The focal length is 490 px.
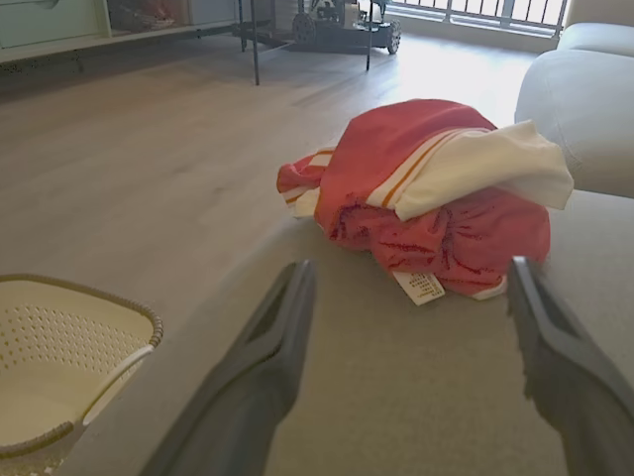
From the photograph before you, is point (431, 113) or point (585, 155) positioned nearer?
point (431, 113)

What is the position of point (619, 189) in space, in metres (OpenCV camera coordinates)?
(0.433, -0.067, 0.630)

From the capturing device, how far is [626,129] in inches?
27.76

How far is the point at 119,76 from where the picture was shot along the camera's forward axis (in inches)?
85.74

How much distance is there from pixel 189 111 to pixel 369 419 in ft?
5.627

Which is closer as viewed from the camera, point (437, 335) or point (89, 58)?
point (437, 335)

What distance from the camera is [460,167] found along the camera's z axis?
309 mm

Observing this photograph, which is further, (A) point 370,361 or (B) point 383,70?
(B) point 383,70

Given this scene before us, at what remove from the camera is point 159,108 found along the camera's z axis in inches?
71.88

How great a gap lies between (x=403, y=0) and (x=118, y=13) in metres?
2.140

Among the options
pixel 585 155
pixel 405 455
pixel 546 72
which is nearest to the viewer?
pixel 405 455

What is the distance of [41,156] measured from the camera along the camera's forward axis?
4.794 ft

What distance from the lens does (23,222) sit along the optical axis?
1170mm

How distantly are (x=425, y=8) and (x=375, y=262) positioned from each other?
3.581 m

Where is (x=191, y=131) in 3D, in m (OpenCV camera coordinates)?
(-0.402, -0.349, 1.640)

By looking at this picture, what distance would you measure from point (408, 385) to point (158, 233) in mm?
943

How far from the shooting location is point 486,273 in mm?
318

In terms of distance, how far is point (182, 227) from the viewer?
115.7 cm

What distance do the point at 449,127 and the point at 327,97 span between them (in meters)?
1.704

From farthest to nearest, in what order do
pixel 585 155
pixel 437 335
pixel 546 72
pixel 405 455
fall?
pixel 546 72, pixel 585 155, pixel 437 335, pixel 405 455

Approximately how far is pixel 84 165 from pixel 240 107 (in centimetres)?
61.4

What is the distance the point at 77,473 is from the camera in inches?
10.57

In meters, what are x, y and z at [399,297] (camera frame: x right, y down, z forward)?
(0.058, 0.042, 0.340)
